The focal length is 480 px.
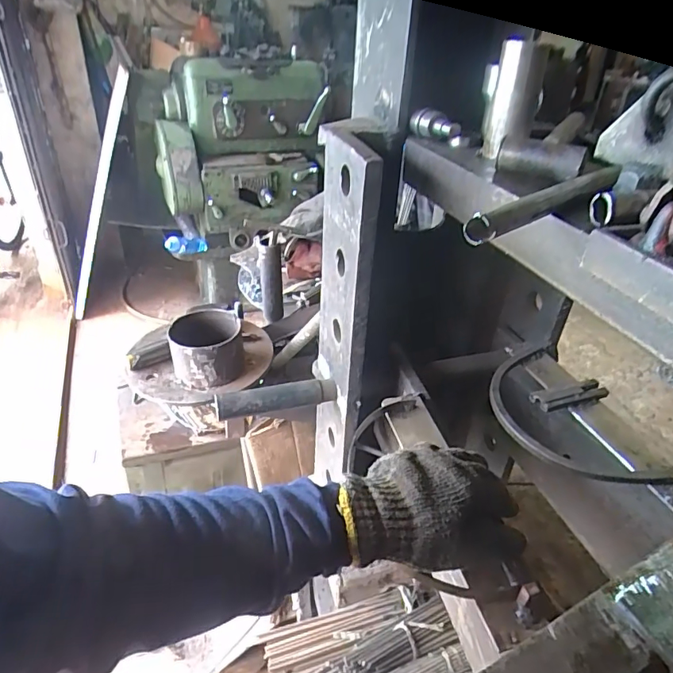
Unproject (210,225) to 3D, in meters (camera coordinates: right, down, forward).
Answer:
(-0.625, -0.550, 2.404)

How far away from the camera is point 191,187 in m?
2.159

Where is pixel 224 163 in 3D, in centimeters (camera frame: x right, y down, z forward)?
(-55.5, -86.4, 241.2)

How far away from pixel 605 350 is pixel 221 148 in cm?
212.1

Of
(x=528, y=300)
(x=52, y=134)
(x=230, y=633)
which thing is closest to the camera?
(x=528, y=300)

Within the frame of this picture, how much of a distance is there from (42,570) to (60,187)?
264.1 centimetres

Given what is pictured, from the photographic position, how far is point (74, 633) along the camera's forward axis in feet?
0.922

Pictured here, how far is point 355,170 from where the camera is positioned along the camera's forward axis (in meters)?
0.468

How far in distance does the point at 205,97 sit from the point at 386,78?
170.2 cm

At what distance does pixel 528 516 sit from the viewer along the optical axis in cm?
157.8

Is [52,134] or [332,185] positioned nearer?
[332,185]

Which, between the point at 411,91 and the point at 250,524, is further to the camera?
the point at 411,91

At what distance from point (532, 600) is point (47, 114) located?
9.292ft

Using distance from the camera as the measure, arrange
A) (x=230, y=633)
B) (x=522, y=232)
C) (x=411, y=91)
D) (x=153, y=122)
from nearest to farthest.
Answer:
1. (x=522, y=232)
2. (x=411, y=91)
3. (x=230, y=633)
4. (x=153, y=122)

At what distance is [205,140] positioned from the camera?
2307 millimetres

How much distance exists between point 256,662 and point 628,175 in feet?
4.250

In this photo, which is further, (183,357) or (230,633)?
(230,633)

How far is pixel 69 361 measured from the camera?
2.453 m

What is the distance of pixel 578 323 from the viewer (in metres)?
2.496

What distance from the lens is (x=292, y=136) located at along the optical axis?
2280 millimetres

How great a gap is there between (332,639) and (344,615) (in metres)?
0.058

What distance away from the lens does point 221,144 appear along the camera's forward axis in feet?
7.626

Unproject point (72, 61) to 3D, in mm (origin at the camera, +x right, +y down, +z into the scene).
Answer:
(-1241, -1293, 2277)
